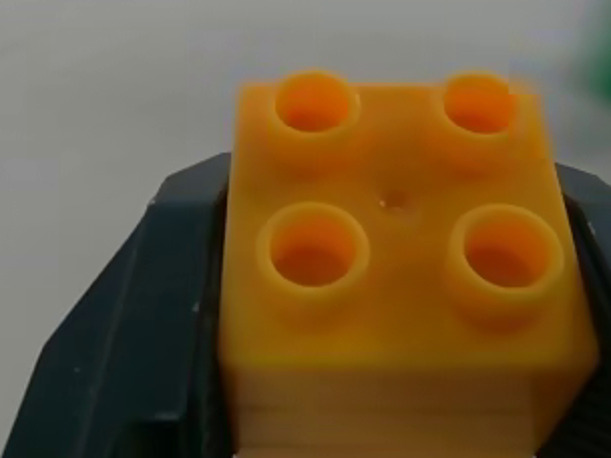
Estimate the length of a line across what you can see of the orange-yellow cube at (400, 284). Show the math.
Actual size ≈ 3.2 cm
Opposite edges: (224, 284), (579, 284)
Size in the image = 579 − 224 = 355 px
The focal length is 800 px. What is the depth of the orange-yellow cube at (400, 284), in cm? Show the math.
Depth = focal length × actual size / size in the image = 800 × 3.2 / 355 = 7.2 cm
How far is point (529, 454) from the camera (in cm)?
7.9
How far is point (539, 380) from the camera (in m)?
0.067
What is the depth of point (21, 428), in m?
0.059
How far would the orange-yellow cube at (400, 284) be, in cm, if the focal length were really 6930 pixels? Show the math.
Depth = focal length × actual size / size in the image = 6930 × 3.2 / 355 = 62.5 cm
